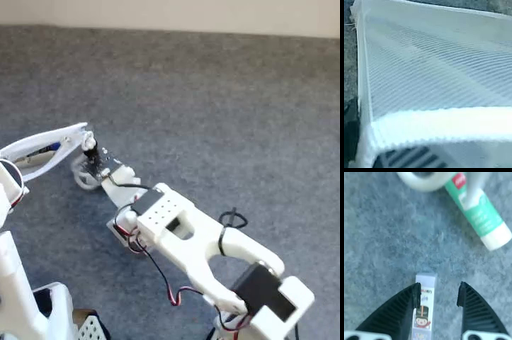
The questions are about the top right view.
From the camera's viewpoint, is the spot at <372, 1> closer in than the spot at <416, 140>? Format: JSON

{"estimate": false}

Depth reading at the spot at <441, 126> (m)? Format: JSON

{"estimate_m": 0.113}

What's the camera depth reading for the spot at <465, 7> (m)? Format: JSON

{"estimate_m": 0.313}

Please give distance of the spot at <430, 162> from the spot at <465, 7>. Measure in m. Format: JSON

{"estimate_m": 0.226}

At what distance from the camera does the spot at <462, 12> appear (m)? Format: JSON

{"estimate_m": 0.308}

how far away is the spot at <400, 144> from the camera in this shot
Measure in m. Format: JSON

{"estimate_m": 0.106}

